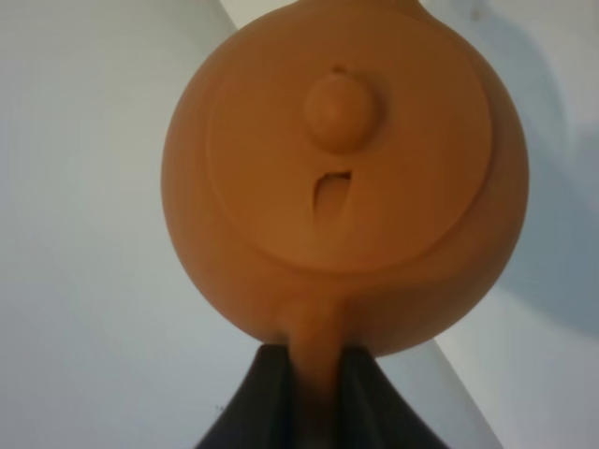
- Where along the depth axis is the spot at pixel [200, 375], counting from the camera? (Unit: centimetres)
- 32.8 cm
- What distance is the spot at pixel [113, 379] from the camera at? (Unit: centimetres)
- 32.8 cm
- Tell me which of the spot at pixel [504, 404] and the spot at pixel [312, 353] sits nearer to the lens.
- the spot at pixel [312, 353]
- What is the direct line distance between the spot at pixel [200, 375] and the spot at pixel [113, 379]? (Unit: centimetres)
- 5.0 cm
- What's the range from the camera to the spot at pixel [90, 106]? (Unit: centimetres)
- 34.0 cm
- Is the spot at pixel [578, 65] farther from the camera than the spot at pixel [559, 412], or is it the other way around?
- the spot at pixel [559, 412]
